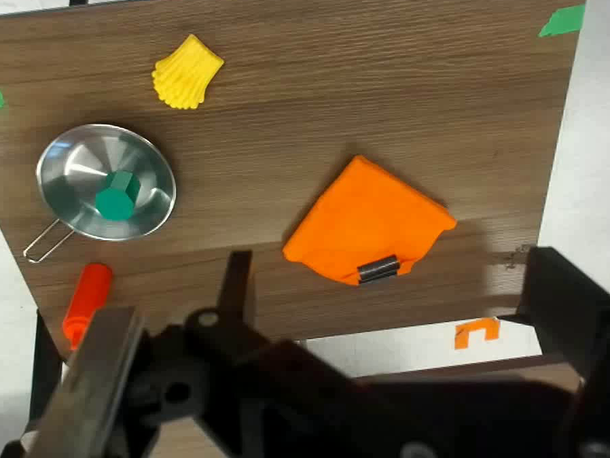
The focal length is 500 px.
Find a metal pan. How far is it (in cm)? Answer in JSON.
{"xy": [72, 163], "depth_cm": 51.9}
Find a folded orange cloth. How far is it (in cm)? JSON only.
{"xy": [367, 217], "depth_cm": 58.1}
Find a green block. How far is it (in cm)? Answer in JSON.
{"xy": [117, 199], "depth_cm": 50.5}
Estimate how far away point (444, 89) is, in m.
0.516
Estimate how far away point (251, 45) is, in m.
0.481
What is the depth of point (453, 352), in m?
1.784
